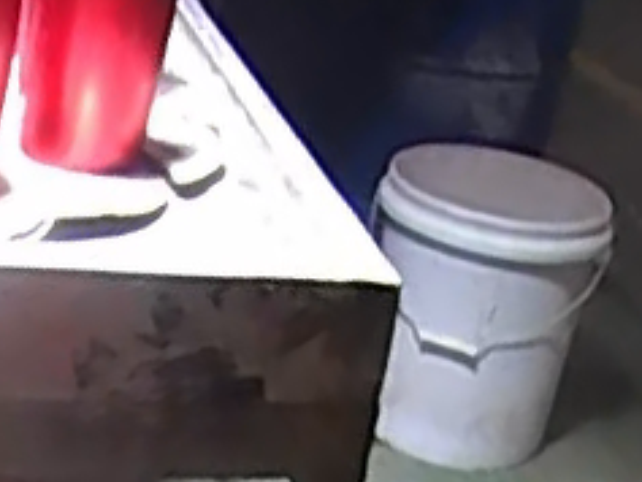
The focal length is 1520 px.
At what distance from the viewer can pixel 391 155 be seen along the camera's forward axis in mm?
2036

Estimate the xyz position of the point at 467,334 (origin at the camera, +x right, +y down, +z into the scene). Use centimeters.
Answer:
(18.6, 11.9, 193.5)

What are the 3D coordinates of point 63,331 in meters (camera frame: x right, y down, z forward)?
(-0.125, 0.044, 0.741)

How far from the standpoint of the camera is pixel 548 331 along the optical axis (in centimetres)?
194.6

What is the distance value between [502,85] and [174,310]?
5.599 feet

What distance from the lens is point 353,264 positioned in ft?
2.70

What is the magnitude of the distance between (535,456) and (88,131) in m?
1.34

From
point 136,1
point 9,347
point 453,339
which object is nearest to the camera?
point 9,347

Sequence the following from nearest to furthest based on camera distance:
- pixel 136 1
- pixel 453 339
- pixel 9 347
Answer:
pixel 9 347 → pixel 136 1 → pixel 453 339

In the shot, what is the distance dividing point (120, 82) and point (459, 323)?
3.692 ft

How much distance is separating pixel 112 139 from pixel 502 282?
1084 millimetres

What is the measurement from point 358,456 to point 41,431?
0.17 metres

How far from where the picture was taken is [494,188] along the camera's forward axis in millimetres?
1976

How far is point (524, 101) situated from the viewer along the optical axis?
2.42m

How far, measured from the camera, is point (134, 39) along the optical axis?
0.86 m

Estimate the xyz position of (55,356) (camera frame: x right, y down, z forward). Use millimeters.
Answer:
(-129, 56, 739)

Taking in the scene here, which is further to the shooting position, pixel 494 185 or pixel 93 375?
pixel 494 185

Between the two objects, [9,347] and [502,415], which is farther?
[502,415]

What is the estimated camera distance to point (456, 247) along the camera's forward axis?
195.7 centimetres

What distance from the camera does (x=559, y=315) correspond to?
1937 millimetres

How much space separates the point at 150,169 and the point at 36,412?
0.646 ft

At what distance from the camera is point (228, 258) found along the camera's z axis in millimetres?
853

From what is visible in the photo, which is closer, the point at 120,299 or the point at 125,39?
the point at 120,299
